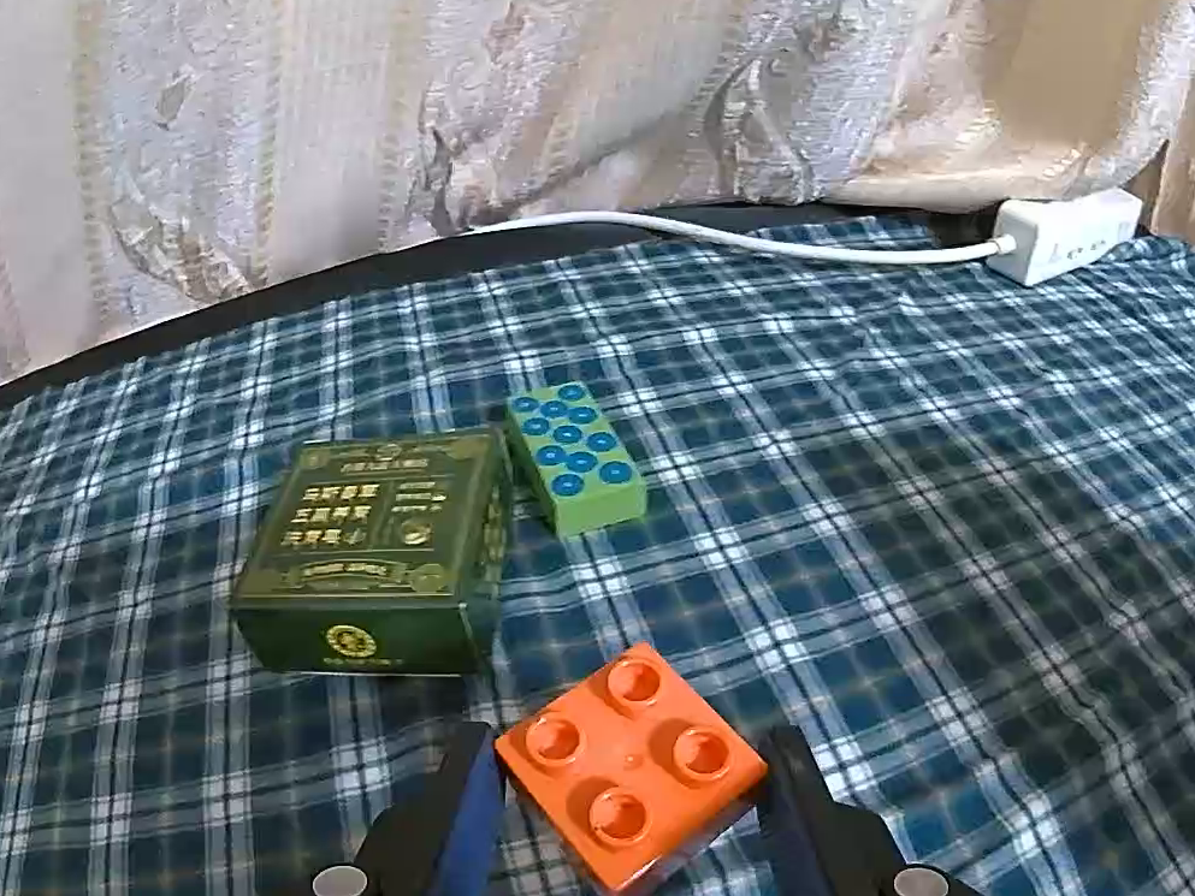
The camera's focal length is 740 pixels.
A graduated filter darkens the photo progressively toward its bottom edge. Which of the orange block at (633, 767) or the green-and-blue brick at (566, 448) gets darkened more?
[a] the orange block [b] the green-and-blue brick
[a] the orange block

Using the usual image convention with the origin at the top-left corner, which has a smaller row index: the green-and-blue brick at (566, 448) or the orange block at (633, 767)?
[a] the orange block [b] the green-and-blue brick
[b] the green-and-blue brick

